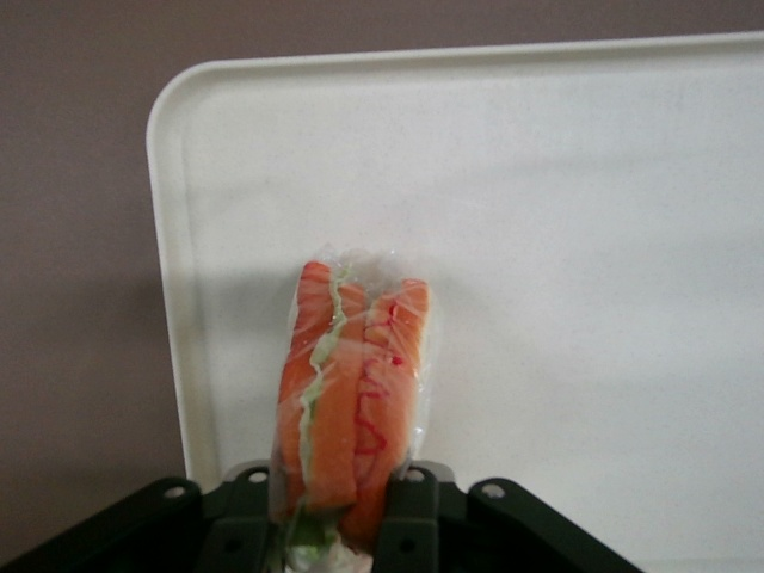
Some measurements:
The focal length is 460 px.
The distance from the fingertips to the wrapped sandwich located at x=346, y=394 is 5.3 cm.
